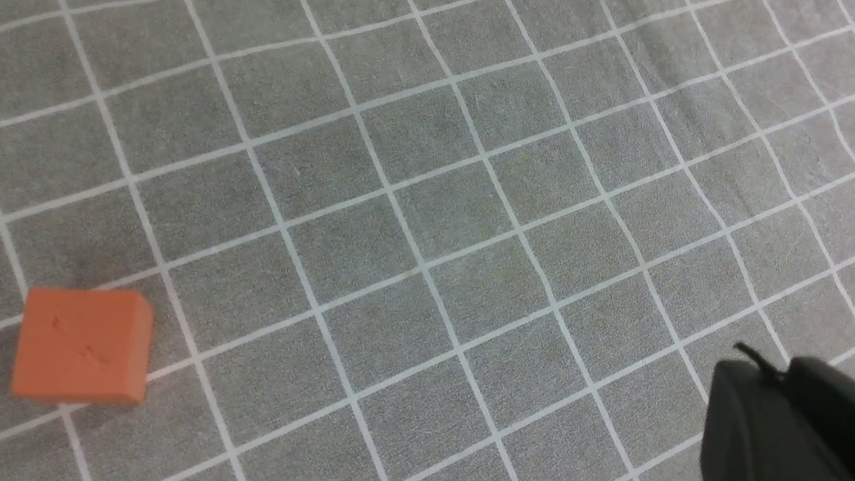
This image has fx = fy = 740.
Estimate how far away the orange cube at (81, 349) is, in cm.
24.9
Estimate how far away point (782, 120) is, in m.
0.393
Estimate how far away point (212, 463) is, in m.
0.279
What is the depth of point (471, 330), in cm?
31.9
